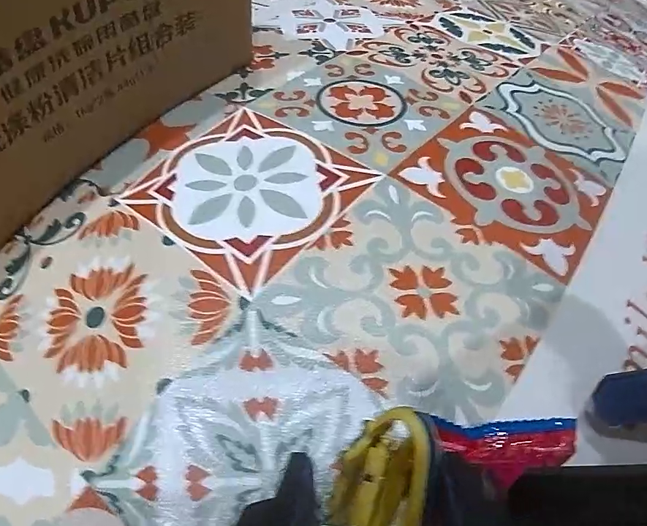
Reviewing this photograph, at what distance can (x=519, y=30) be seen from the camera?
35.7 cm

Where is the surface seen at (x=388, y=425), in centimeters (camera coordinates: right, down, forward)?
(1.7, 4.3, 11.3)

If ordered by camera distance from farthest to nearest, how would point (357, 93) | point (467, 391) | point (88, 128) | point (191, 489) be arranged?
point (357, 93) → point (88, 128) → point (467, 391) → point (191, 489)

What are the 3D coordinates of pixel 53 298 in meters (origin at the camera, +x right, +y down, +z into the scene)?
(-0.122, 0.010, 0.177)

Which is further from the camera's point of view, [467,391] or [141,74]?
[141,74]

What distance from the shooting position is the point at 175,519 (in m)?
0.124

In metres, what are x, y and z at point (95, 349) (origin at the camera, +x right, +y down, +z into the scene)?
(-0.092, 0.030, 0.162)

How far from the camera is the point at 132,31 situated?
0.640ft

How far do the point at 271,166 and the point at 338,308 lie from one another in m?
0.088

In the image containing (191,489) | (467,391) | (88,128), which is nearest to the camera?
(191,489)

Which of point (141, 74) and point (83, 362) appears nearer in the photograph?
point (83, 362)

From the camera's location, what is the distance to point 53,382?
0.153m

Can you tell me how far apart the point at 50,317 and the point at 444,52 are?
0.306 m

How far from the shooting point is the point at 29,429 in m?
0.141

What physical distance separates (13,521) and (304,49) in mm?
321

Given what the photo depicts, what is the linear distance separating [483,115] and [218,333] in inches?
7.85

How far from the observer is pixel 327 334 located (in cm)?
16.5

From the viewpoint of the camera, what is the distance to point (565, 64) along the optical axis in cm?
32.1

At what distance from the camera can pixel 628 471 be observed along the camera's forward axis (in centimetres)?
6.9

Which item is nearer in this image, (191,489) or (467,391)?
(191,489)

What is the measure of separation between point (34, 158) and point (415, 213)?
190 millimetres

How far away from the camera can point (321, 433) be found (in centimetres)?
14.2

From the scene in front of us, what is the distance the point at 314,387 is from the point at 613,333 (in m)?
0.131
